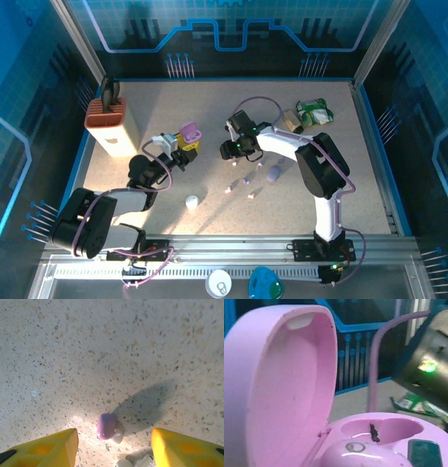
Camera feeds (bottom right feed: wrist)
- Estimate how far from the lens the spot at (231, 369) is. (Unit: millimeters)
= 50
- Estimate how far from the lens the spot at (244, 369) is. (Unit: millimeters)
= 50
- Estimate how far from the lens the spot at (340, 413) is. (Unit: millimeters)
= 629
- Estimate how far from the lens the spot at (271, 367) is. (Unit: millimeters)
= 71
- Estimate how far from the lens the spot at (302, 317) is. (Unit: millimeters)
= 75
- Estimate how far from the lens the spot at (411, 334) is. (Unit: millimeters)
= 891
